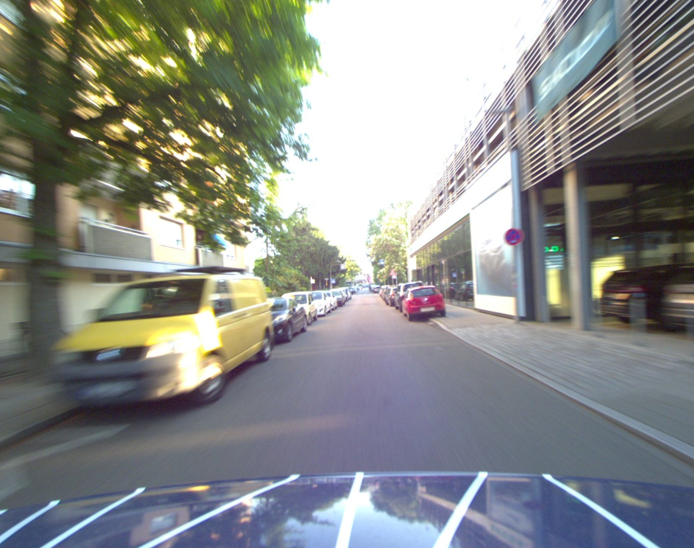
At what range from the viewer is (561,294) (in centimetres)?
1192

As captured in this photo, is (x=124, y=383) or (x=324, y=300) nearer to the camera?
(x=124, y=383)

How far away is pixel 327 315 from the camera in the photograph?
893 inches

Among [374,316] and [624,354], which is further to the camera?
[374,316]

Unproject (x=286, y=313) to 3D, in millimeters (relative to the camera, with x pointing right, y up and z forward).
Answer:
(-1890, -1281, 11555)

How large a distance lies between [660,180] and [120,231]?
20703 millimetres

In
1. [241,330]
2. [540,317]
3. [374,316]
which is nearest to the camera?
[241,330]

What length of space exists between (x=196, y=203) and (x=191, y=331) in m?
7.37

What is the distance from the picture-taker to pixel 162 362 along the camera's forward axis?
4.78 metres

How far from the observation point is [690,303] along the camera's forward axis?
7018 mm

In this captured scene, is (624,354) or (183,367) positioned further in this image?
(624,354)

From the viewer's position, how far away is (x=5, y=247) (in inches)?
404

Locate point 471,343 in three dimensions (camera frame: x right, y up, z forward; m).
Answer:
(3.39, -1.90, 9.70)

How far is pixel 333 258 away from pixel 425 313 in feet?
197

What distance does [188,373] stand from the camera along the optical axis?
15.5 ft

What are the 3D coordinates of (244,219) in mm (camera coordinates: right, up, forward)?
(-3465, 1821, 12660)

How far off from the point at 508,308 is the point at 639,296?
453 centimetres

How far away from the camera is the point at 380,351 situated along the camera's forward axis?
29.9 ft

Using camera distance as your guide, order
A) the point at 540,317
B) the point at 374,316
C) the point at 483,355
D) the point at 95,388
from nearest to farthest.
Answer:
the point at 95,388 < the point at 483,355 < the point at 540,317 < the point at 374,316

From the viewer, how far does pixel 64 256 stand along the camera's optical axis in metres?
7.40

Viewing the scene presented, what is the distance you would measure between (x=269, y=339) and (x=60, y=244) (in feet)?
14.8

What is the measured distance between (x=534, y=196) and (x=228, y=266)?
20.4 m

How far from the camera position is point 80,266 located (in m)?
11.8
